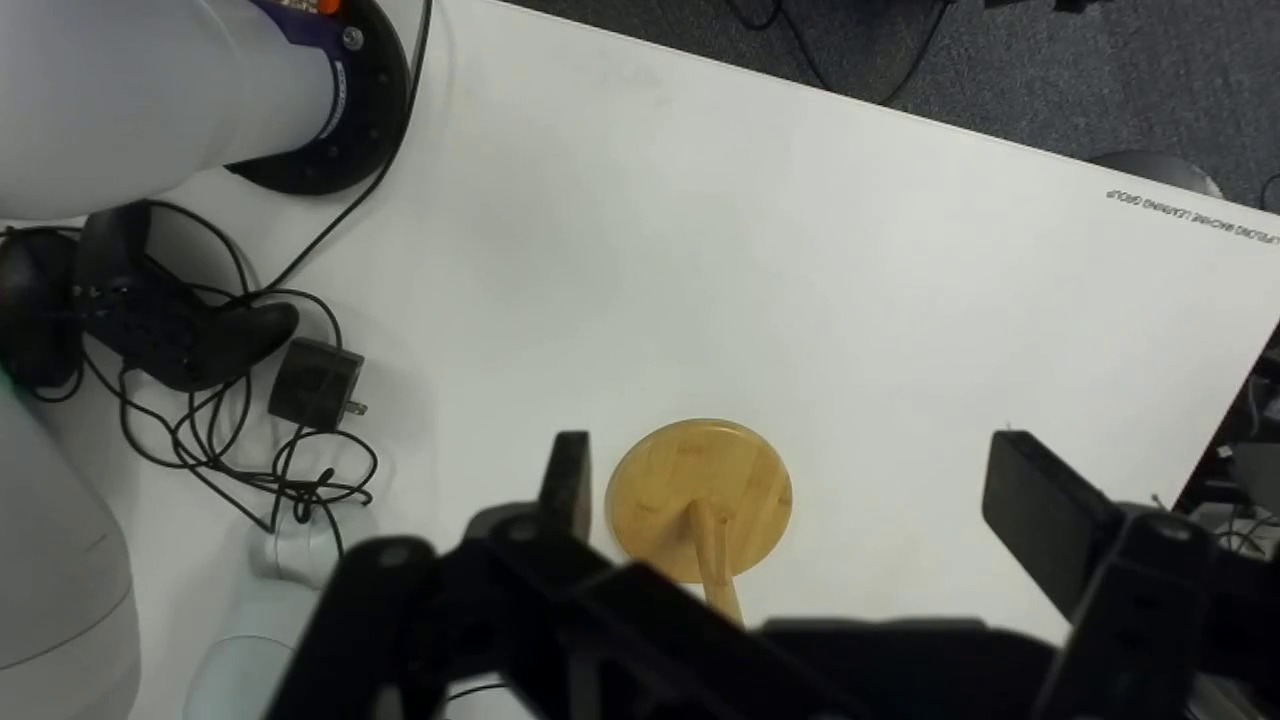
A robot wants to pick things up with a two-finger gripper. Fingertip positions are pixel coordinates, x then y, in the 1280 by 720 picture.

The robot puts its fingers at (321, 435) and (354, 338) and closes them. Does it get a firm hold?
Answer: Yes

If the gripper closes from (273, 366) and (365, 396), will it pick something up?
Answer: Yes

